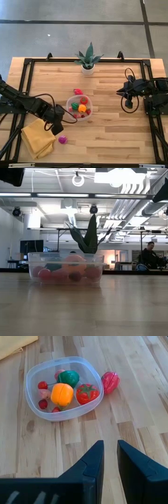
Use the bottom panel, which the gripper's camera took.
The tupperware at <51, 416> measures 7.1 inches across.
